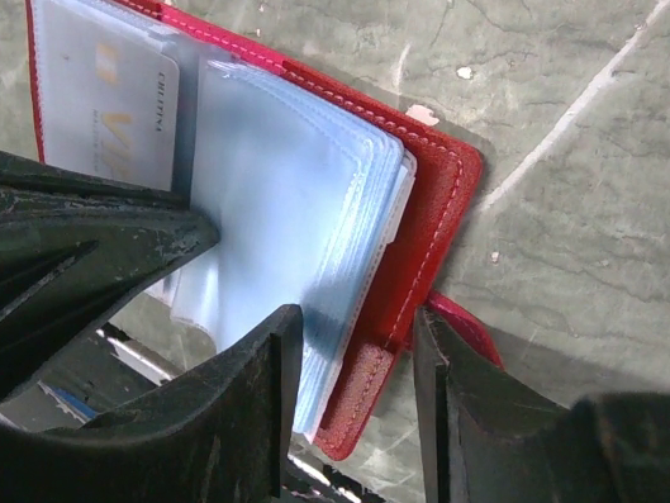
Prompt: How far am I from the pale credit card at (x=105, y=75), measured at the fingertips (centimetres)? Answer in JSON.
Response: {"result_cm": 10.4}

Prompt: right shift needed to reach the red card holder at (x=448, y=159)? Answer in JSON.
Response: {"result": true}

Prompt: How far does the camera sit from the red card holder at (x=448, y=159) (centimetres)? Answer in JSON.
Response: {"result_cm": 13.0}

